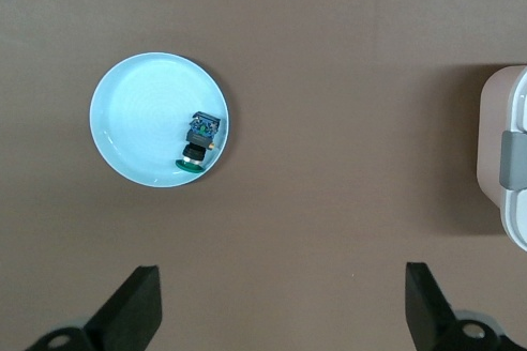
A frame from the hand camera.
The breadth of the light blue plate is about 184 mm.
